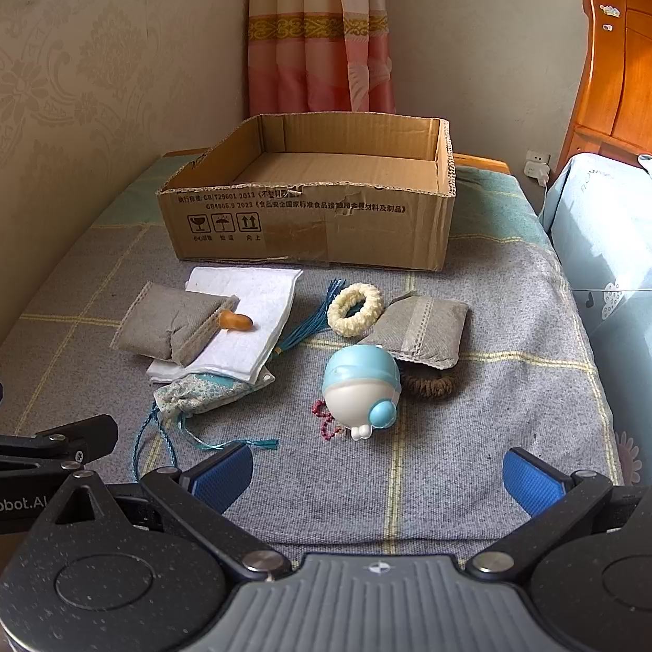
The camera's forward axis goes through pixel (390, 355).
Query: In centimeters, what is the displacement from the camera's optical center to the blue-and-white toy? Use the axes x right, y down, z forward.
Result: (-1.0, 1.3, 20.8)
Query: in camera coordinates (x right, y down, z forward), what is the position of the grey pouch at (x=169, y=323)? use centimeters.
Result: (-14.8, -2.4, 24.6)
